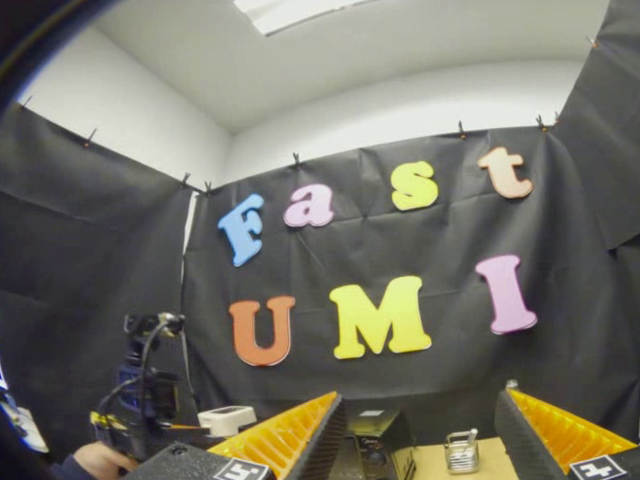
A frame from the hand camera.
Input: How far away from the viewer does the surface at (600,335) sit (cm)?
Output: ~60.9 cm
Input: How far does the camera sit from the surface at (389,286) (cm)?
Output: ~110.1 cm
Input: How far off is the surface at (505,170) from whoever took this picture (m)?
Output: ~1.080 m
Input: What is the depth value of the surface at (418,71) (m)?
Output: ~2.309 m
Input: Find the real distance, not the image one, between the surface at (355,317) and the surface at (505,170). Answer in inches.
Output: ~36.2 in
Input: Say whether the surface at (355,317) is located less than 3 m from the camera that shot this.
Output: Yes
